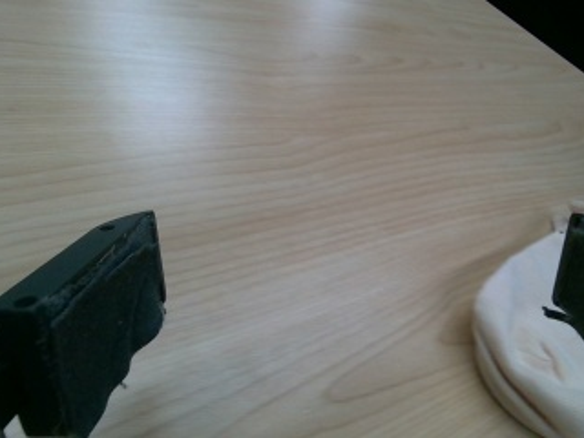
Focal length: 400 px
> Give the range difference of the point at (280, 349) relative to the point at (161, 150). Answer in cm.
-4.8
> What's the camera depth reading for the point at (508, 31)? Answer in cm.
52.1
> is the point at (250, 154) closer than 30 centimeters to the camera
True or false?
True
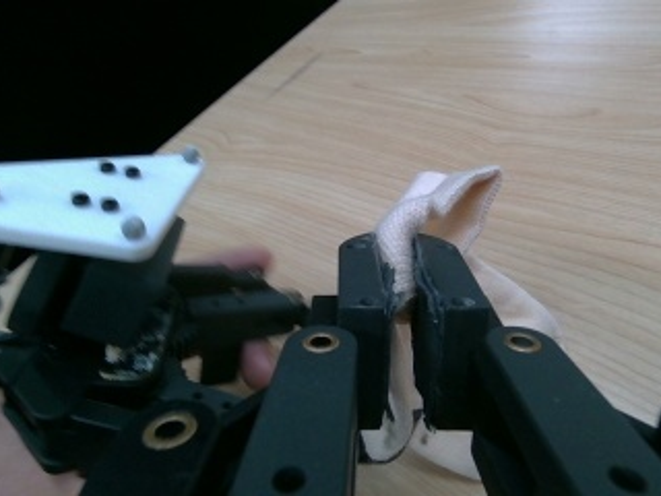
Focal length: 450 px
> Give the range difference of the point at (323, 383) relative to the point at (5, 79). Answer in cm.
-47.1
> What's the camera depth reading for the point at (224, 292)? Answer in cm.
19.2
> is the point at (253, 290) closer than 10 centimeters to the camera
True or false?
False
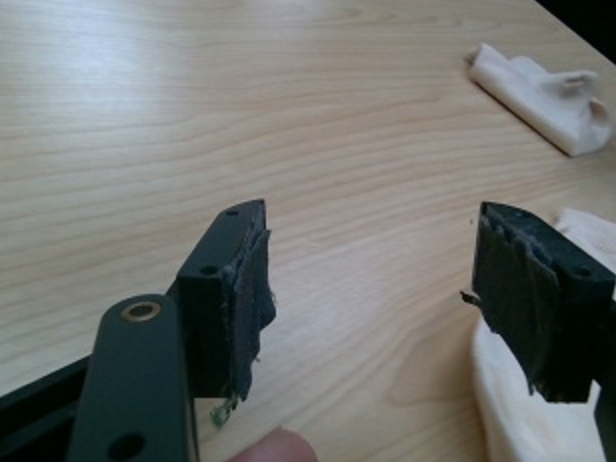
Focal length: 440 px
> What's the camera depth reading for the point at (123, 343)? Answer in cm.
6.3
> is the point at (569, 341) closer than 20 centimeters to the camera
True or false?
True
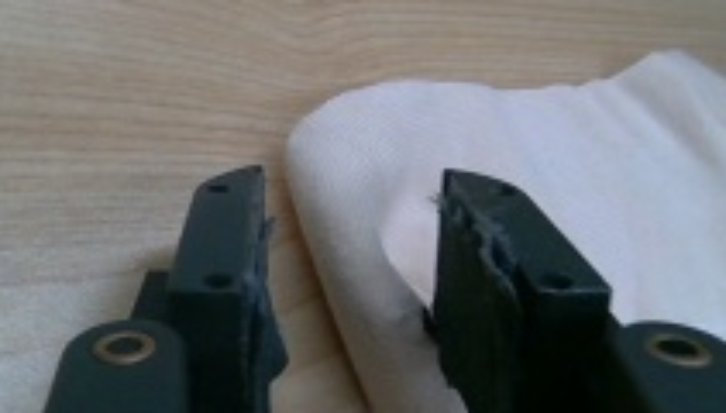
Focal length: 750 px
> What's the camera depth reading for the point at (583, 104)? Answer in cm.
18.2
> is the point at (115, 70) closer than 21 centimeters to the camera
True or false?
True
